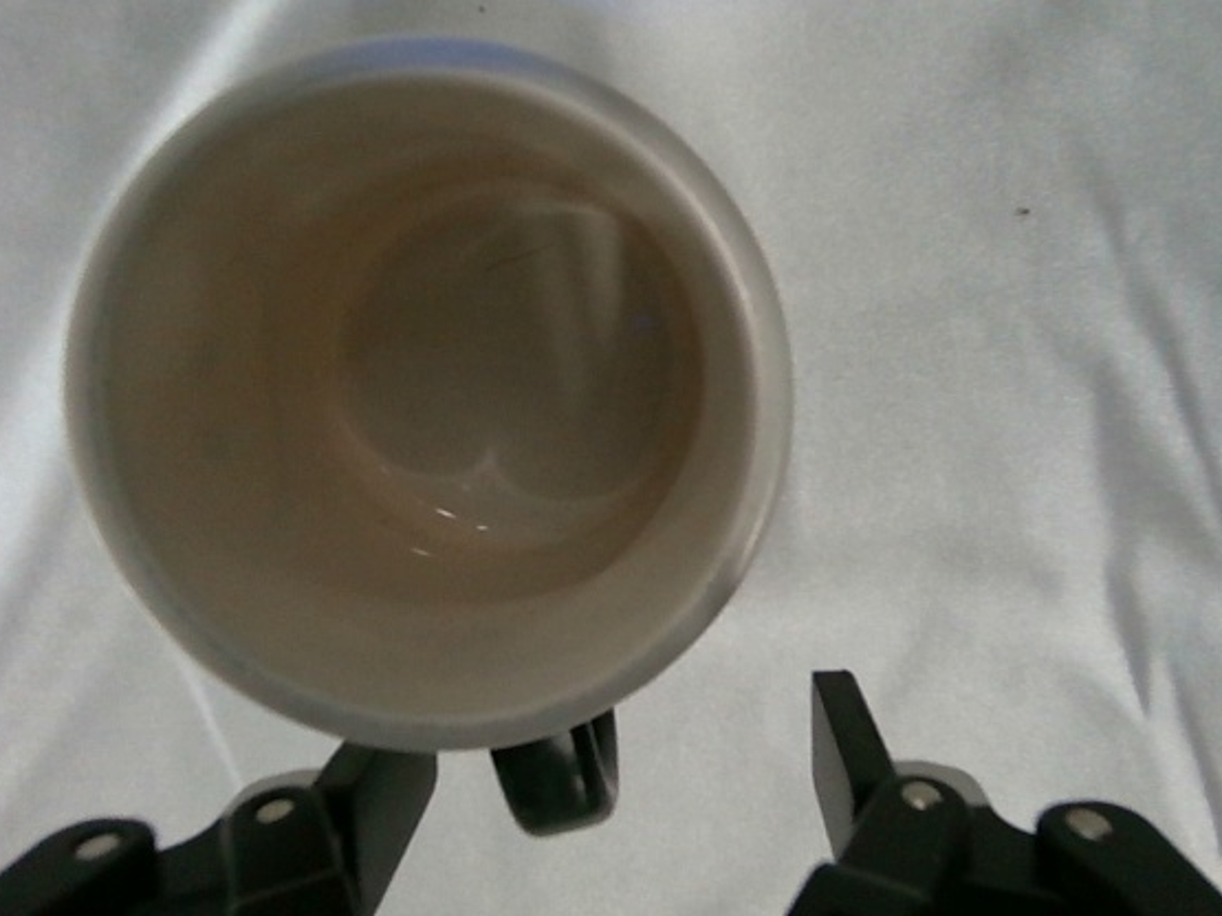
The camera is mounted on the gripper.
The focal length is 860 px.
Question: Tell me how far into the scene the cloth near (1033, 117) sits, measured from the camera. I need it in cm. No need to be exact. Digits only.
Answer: 20

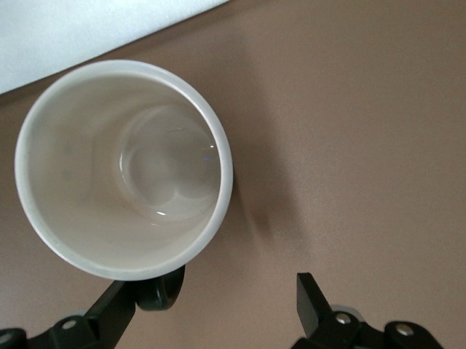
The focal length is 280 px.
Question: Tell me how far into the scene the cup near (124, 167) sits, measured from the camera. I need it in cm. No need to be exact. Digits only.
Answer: 20

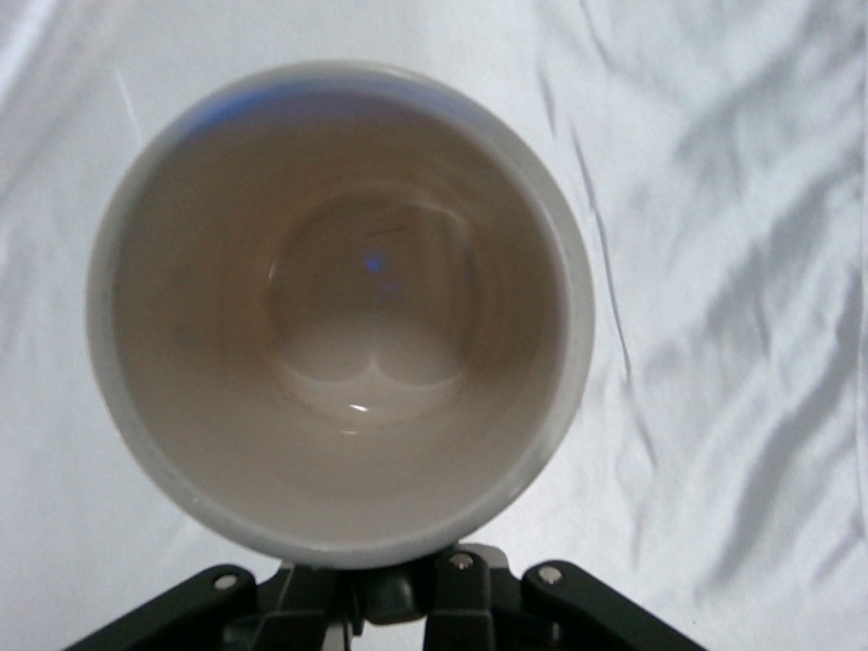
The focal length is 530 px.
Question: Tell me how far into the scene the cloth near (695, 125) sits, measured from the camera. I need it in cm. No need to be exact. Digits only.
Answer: 28

